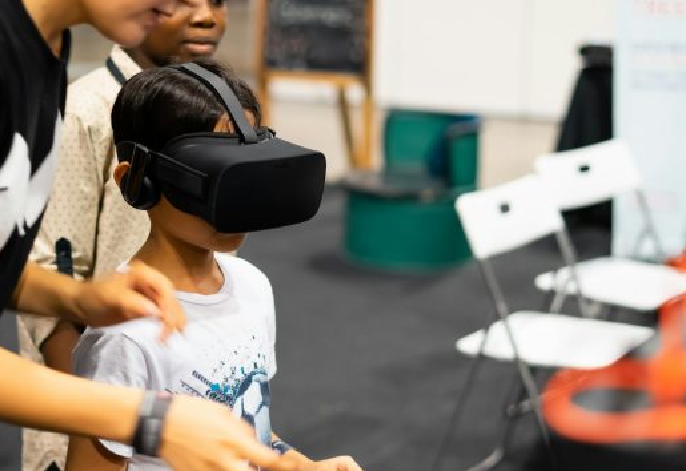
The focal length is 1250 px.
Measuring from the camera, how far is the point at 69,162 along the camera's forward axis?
76.0 inches

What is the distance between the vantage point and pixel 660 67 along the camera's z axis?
16.1ft

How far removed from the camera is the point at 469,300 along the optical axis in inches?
205

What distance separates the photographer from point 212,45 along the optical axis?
6.30 feet

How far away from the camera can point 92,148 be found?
6.29 ft

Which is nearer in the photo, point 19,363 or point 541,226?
point 19,363

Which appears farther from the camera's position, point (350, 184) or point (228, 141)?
point (350, 184)

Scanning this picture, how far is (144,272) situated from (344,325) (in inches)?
141

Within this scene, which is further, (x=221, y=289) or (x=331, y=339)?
(x=331, y=339)

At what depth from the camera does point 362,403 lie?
407 cm

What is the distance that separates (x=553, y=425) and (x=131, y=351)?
2.56 ft

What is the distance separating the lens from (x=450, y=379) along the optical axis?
14.2 feet

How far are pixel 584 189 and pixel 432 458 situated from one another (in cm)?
105

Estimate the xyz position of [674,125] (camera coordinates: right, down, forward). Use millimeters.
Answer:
(1304, -433, 4943)

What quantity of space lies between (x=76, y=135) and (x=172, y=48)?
20 centimetres

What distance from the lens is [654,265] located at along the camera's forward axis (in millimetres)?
4254

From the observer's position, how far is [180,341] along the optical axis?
1.47 m

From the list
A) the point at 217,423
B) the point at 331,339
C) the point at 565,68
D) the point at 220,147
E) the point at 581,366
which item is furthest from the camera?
the point at 565,68

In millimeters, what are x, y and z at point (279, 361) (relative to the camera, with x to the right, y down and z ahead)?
(-225, 443, 4403)

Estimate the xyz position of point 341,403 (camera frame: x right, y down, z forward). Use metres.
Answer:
(0.00, 0.55, 4.07)

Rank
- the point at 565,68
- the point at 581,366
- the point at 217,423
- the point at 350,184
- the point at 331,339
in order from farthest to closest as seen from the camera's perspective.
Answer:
the point at 565,68
the point at 350,184
the point at 331,339
the point at 581,366
the point at 217,423

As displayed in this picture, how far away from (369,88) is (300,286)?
2152 millimetres

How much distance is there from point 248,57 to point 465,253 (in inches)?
229
